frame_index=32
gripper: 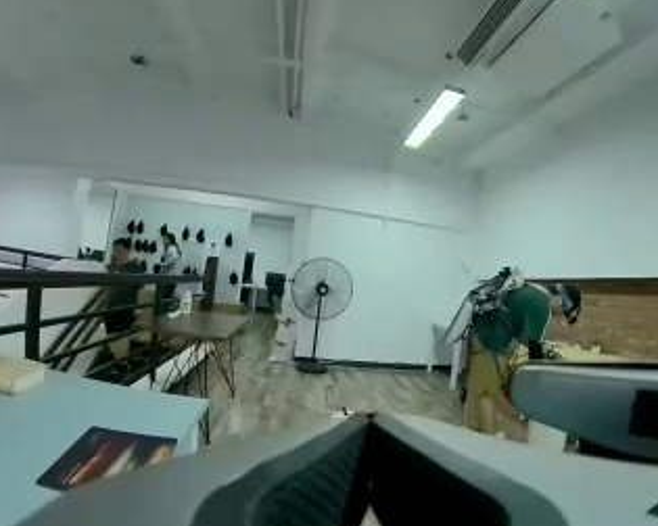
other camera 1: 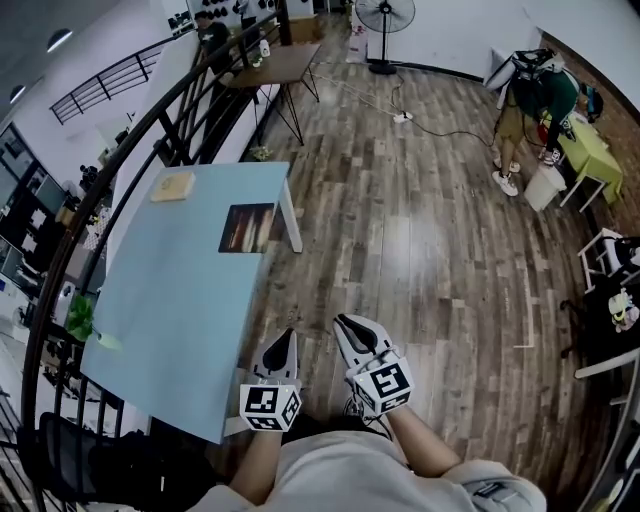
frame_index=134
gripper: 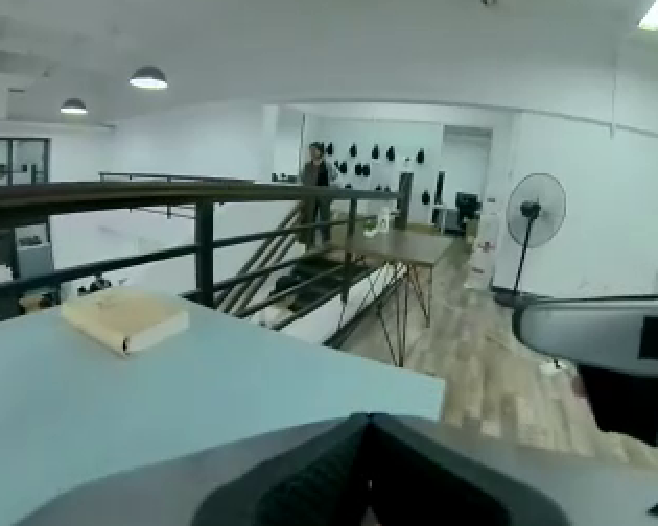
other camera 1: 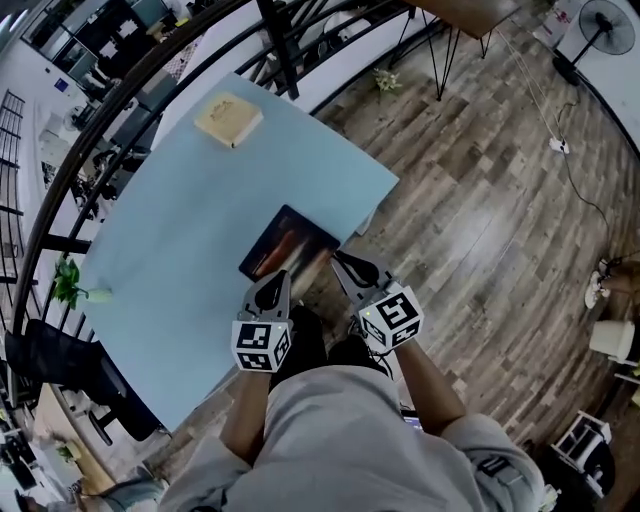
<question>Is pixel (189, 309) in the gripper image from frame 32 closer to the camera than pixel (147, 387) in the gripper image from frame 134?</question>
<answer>No</answer>
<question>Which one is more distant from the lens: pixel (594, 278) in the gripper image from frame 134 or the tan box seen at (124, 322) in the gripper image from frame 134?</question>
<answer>Pixel (594, 278) in the gripper image from frame 134</answer>
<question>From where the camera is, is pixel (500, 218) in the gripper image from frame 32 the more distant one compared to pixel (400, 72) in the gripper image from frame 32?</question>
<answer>Yes</answer>
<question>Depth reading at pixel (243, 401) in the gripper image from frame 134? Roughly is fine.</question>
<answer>About 41 centimeters</answer>
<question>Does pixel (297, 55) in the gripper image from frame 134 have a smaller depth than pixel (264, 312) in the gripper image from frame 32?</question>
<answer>Yes</answer>
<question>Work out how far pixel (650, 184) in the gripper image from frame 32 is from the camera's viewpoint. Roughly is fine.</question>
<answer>About 169 centimeters</answer>
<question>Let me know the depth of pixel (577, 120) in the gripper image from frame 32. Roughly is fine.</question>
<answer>About 248 centimeters</answer>
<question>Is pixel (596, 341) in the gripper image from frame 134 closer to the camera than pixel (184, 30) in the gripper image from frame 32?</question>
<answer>Yes</answer>
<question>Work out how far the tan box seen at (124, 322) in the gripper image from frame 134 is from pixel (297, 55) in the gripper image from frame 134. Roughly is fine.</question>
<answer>About 442 centimeters</answer>
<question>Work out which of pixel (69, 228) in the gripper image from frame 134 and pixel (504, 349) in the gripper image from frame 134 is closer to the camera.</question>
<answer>Pixel (504, 349) in the gripper image from frame 134</answer>
